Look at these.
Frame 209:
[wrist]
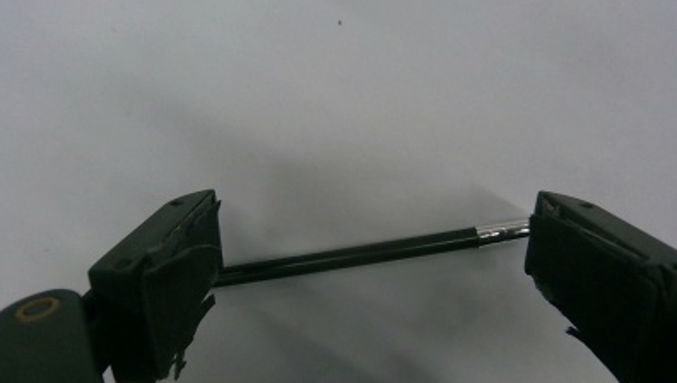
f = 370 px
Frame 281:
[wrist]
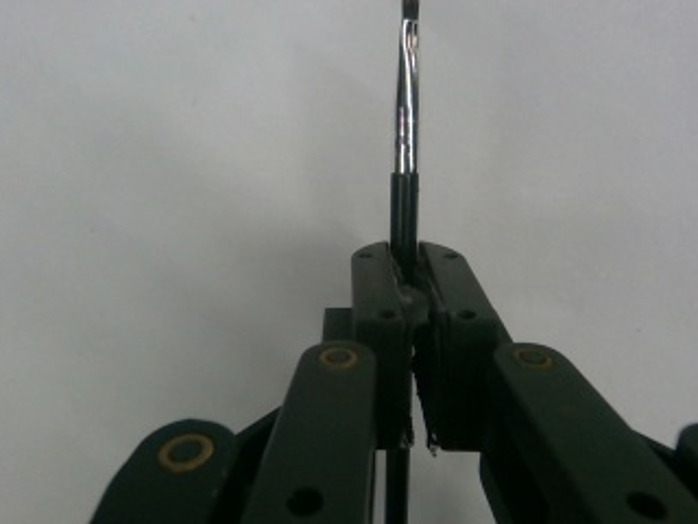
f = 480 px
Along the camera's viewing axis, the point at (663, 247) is 0.14 m out.
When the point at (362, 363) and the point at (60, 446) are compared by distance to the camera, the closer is the point at (362, 363).
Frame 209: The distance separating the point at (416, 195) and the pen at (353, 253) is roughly 0.03 m.
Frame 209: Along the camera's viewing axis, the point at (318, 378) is 0.12 m out.
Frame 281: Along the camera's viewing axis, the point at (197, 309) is 0.15 m out.
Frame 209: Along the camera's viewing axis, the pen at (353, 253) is 0.11 m out.
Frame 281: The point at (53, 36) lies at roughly 0.15 m from the camera.
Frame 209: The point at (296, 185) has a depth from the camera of 0.11 m.
